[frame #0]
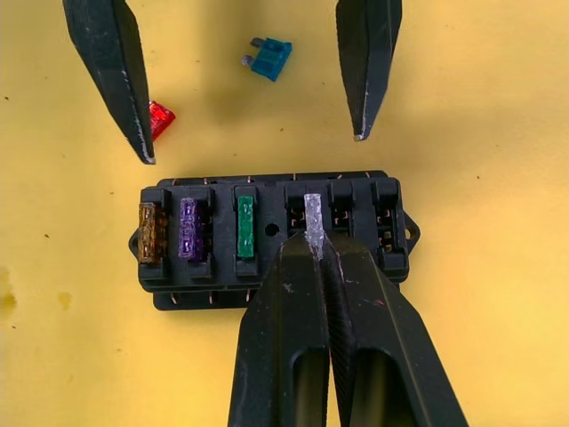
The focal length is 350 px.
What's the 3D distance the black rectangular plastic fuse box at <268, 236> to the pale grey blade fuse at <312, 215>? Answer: 20 mm
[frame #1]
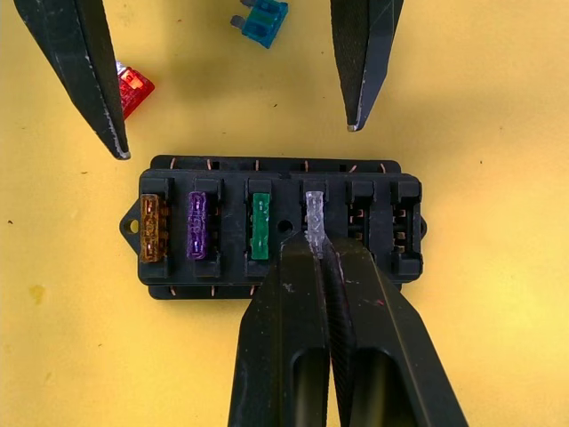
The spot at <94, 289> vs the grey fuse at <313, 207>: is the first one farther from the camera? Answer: yep
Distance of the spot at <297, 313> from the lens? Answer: 63 mm
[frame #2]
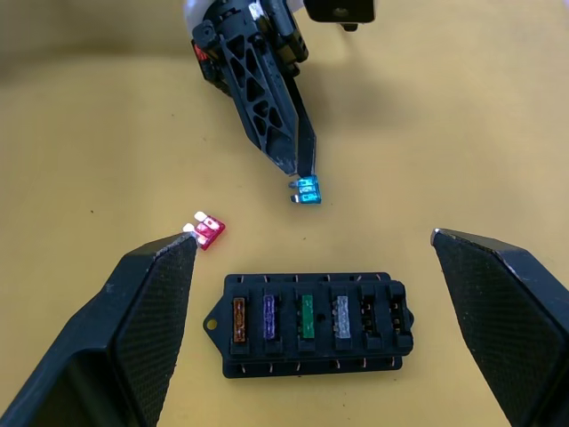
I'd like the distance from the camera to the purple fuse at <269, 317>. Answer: 157 mm
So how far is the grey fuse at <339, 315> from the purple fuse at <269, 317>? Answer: 33 mm
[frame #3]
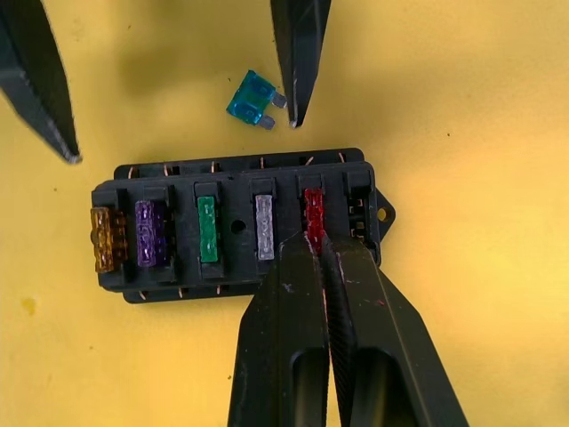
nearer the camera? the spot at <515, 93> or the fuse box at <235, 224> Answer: the fuse box at <235, 224>
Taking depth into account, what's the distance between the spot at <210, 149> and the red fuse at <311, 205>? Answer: 54 mm
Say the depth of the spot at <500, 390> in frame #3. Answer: 141 mm
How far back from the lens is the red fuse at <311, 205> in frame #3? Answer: 110 mm
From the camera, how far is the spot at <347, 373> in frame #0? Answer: 60 mm
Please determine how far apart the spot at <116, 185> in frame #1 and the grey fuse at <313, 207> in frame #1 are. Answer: 78 mm
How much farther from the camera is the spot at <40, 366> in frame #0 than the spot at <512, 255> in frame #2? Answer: 59 mm
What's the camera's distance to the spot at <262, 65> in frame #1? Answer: 143 mm
